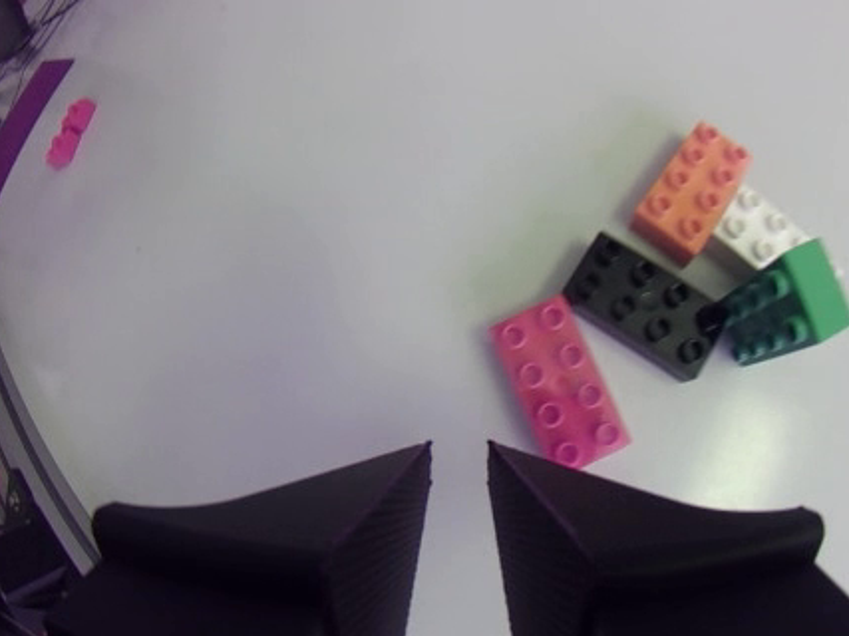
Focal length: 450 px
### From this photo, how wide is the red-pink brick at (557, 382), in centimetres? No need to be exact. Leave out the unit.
3

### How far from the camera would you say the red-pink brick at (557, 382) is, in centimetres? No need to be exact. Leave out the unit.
16

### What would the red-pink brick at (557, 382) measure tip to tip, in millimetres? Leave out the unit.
62

